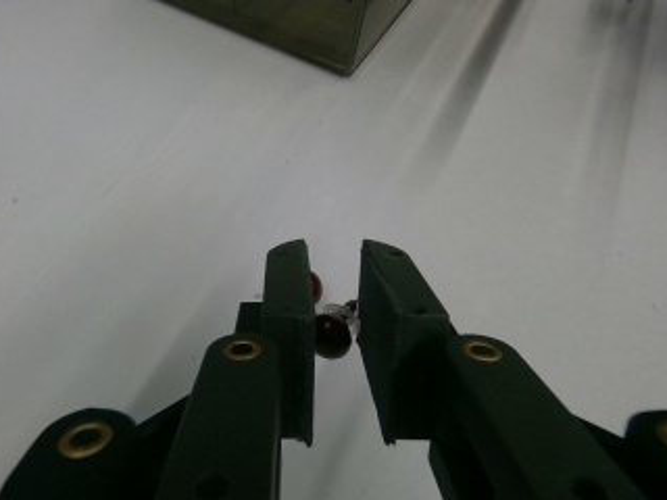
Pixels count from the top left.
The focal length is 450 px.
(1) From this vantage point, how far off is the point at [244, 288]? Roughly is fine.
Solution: 15 centimeters from the camera.
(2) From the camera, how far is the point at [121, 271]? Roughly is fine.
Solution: 14 centimeters, roughly.
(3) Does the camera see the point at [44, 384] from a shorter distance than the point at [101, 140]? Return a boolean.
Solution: True
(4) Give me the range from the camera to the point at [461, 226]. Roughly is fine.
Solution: 17 centimeters from the camera.
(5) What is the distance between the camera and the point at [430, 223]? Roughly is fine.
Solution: Maybe 17 centimeters.
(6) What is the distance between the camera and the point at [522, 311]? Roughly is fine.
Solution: It's 16 centimeters away.
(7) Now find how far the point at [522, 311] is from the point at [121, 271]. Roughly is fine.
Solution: Just about 13 centimeters.
